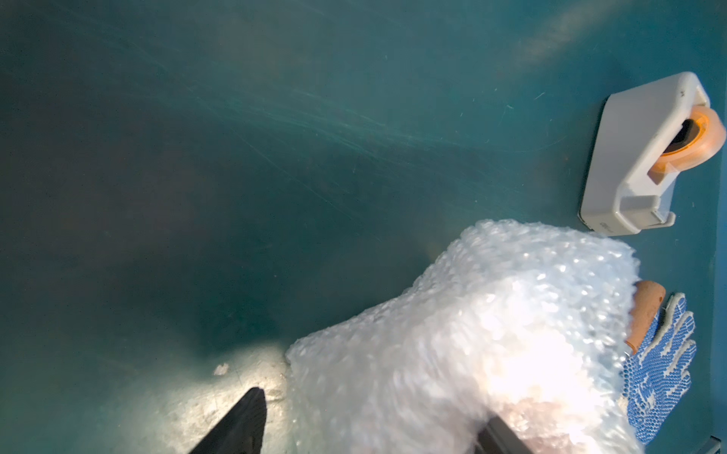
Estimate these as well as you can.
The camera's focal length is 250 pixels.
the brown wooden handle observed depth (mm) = 252
